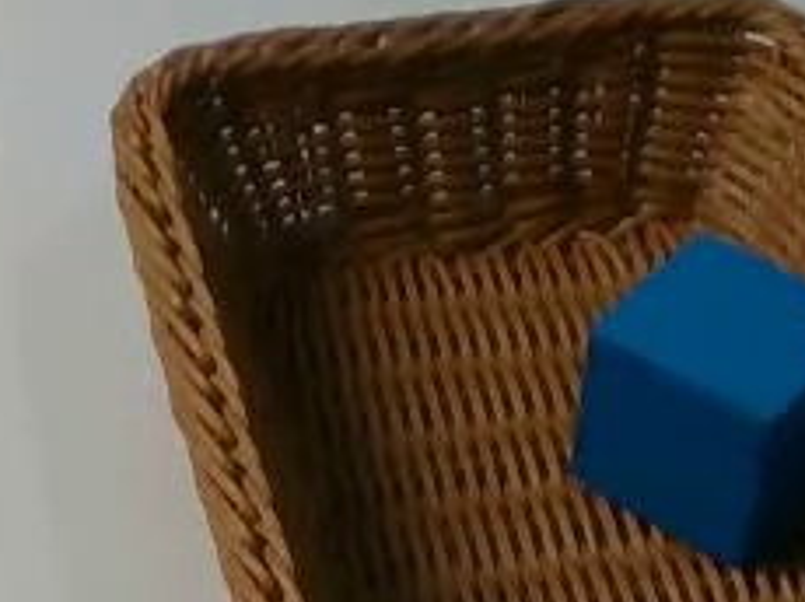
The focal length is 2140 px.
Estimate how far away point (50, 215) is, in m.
0.62
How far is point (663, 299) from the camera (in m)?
0.51
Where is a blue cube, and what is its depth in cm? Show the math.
Position in the image: (726, 369)
Opposite edges: (655, 520), (780, 269)
Apparent size = sqrt((780 - 655)^2 + (520 - 269)^2) = 280 px
Real size: about 6.7 cm
Depth = focal length * real size / apparent size = 2140 * 6.7 / 280 = 51.2 cm
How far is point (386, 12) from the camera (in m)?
0.70
